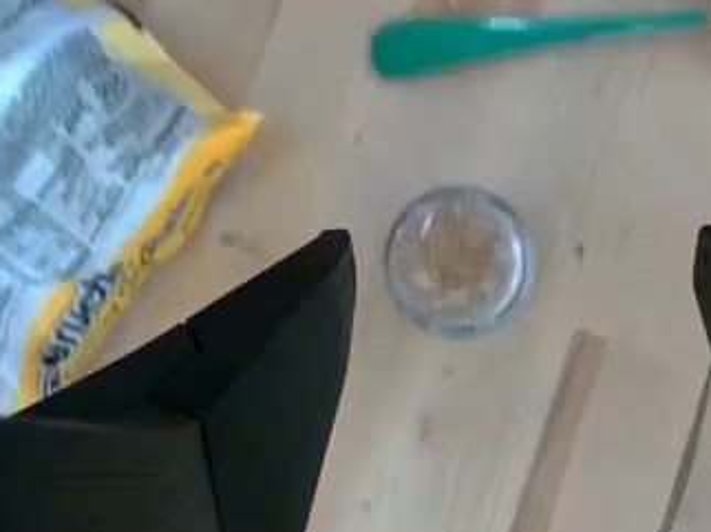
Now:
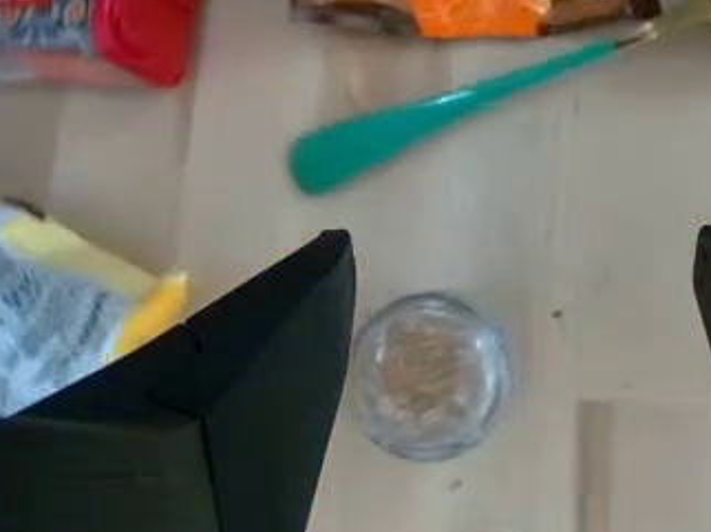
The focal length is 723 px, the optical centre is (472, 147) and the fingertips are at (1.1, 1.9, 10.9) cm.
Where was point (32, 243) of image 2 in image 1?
[126, 48]
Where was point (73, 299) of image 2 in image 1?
[155, 106]
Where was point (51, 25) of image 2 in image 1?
out of view
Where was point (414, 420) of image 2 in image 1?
[439, 294]
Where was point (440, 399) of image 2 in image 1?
[467, 283]
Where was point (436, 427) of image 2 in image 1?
[457, 306]
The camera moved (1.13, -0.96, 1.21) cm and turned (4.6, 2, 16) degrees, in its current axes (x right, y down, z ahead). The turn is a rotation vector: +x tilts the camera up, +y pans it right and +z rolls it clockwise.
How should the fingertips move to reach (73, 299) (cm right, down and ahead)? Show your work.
Match in image 1: (155, 106)
Lens distortion: small
With the camera's turn undone = (155, 106) rotated by (-4.6, -2, -16) degrees = (133, 257)
Disparity in x = 133 − 73 = 60 px
Pixels from centre = 133 − 472 = -339 px
Depth = (focal length × move right − pixels from centre × move ahead) / disparity = (723 × 1.13 − (-339) × 1.21) / 60 = (816.99 − (-410.19)) / 60 = 1227.18 / 60 = 20.5 cm
Right of the camera = (x − centre x) × depth / focal length = (73 − 472) × 20.5 / 723 = -11.3 cm
Down from the camera = (y − centre y) × depth / focal length = (299 − 147) × 20.5 / 723 = 4.3 cm
From the fingertips = (right, down, depth) − fingertips = (-11.3, 4.3, 20.5) − (1.1, 1.9, 10.9) = (-12.4, 2.4, 9.6) cm
Between the fingers? no
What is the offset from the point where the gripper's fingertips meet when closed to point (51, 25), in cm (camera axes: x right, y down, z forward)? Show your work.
Match in image 1: out of view, so can't triangulate
Depth ≈ 20.5 cm
Right of the camera ≈ -12.1 cm
Down from the camera ≈ -3.5 cm
From the fingertips = (right, down, depth) − fingertips = (-12.1, -3.5, 20.5) − (1.1, 1.9, 10.9) = (-13.2, -5.4, 9.6) cm
Between the fingers? no
